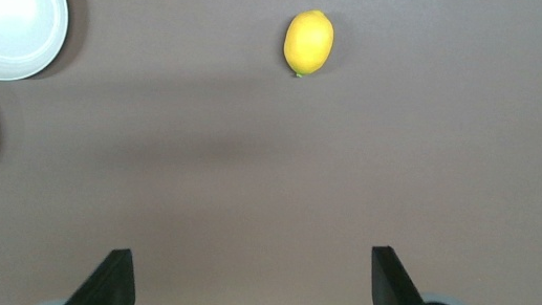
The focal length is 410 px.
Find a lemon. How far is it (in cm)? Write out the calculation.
Position in the image: (309, 40)
Edges: (309, 11), (309, 73)
Size in the image = 73 - 11 = 62 px
Real size ≈ 8.2 cm
Distance from the camera = focal length · real size / size in the image = 410 · 8.2 / 62 = 54.2 cm
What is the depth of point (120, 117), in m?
0.611
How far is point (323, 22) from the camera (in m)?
0.521
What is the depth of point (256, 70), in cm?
59.0
